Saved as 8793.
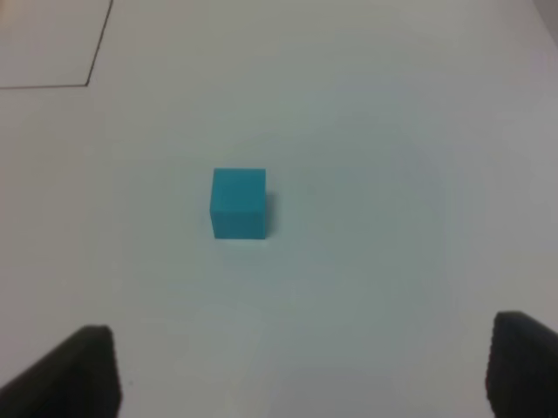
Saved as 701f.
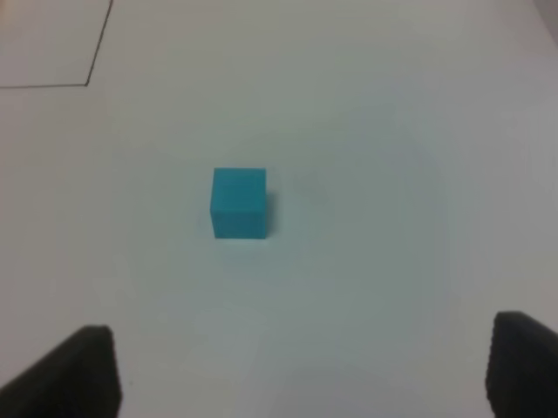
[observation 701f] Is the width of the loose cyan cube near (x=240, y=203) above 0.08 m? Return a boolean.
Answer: false
